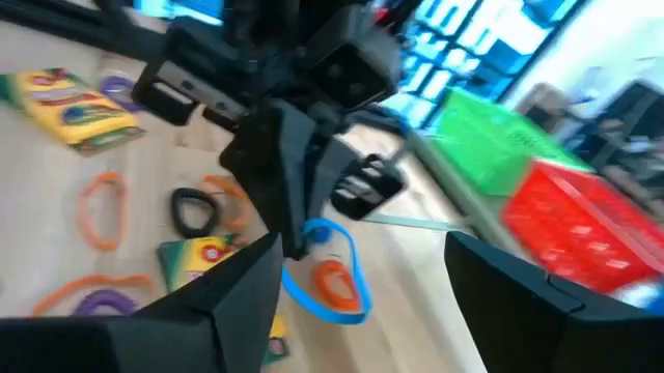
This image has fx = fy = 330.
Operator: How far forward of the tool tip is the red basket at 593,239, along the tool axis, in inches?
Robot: 4.2 in
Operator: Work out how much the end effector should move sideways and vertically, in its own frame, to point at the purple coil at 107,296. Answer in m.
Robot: 0.158 m to the left, 0.085 m down
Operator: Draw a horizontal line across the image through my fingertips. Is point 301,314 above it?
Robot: no
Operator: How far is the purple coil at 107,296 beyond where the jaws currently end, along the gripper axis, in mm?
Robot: 75 mm
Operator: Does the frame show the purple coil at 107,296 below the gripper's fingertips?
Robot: yes
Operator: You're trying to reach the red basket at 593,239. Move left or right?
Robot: right
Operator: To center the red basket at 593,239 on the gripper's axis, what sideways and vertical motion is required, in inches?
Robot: 6.6 in to the right, 2.4 in down
